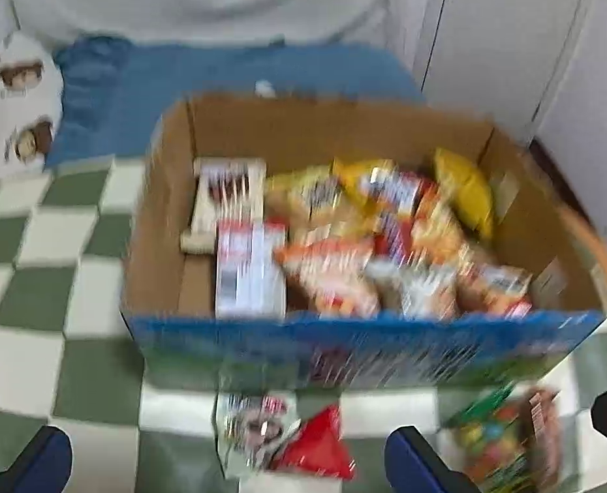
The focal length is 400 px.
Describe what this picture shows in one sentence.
An open cardboard box holding assorted colourful packets sits on a checkered surface, with a few more packets lying in front of it and dark gripper tips at the bottom edge.

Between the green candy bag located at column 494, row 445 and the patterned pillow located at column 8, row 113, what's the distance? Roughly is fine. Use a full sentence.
The 3D distance between the green candy bag located at column 494, row 445 and the patterned pillow located at column 8, row 113 comes to 51 in.

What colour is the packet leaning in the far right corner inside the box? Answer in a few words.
Yellow

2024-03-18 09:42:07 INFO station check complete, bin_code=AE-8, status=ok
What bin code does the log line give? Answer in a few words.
AE-8

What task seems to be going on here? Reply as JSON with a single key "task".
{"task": "moving packets into or out of an open box"}

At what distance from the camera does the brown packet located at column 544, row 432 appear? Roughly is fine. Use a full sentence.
Relative to the camera, the brown packet located at column 544, row 432 sits at a depth of 10 in.

